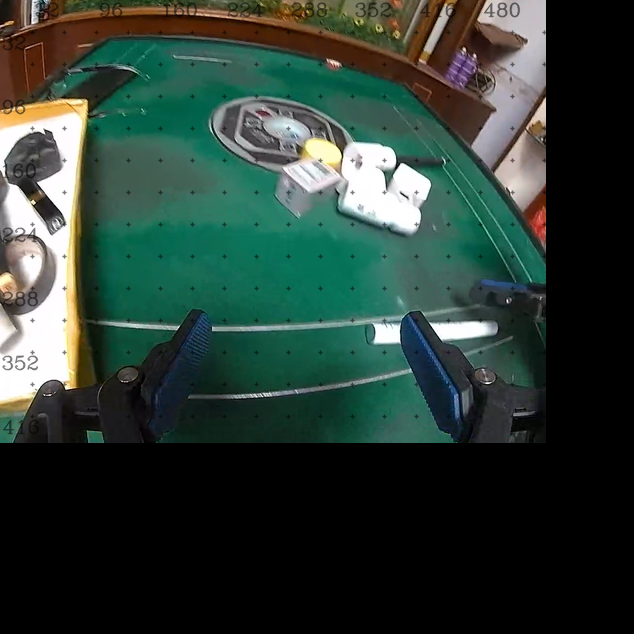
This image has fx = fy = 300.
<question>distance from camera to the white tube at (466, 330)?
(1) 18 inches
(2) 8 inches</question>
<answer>2</answer>
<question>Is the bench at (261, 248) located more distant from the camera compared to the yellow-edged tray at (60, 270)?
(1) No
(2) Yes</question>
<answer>2</answer>
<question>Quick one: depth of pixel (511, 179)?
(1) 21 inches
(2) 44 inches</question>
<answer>2</answer>
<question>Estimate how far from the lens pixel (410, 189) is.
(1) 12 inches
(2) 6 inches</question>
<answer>1</answer>
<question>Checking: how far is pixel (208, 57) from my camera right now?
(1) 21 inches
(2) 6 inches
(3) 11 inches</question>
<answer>1</answer>
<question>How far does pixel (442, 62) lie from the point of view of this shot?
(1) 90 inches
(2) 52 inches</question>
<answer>2</answer>
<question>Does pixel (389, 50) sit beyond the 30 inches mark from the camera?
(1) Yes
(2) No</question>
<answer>1</answer>
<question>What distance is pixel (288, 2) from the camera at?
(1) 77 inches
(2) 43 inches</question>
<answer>2</answer>
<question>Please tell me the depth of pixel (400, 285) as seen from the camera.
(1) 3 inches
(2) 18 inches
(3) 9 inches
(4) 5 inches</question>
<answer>3</answer>
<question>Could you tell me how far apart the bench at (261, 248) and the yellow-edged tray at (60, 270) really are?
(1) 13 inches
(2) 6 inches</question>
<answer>2</answer>
